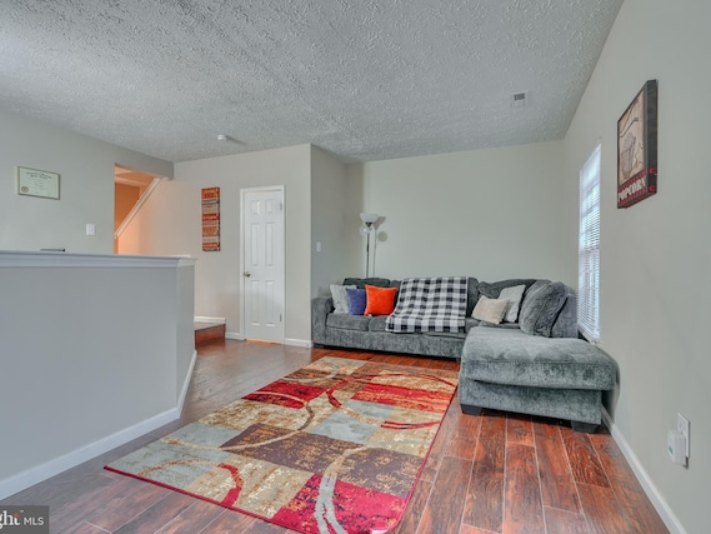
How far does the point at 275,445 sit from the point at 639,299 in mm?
2023

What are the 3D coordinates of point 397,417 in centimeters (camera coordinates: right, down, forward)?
(29, 100, 229)

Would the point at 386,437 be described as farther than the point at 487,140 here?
No

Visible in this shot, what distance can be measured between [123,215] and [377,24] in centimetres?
617

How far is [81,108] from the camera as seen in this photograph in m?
3.31

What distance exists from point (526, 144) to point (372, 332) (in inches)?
117

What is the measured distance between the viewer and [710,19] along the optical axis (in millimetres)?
1055

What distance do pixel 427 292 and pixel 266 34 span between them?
305cm

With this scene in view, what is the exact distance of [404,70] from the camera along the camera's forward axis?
2560mm

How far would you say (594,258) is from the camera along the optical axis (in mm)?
2615

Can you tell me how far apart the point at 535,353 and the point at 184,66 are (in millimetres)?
3171

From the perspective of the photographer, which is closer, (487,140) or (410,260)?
(487,140)

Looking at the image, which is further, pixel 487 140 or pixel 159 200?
pixel 159 200

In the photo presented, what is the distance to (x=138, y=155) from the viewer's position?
465 cm

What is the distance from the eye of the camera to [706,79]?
1078 millimetres

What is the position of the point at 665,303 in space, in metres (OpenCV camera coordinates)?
(1.25, 0.15, 1.36)

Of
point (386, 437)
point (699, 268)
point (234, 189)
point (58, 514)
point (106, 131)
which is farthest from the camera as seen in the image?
point (234, 189)

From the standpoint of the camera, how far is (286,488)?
156 cm

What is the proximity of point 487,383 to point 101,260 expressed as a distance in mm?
2420

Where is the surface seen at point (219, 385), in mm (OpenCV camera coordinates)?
(-1146, 1004, 2933)

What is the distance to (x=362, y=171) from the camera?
16.7 feet

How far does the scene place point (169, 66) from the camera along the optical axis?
2.58 metres

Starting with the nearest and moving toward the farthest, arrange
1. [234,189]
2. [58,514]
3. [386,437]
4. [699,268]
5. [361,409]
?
[699,268]
[58,514]
[386,437]
[361,409]
[234,189]
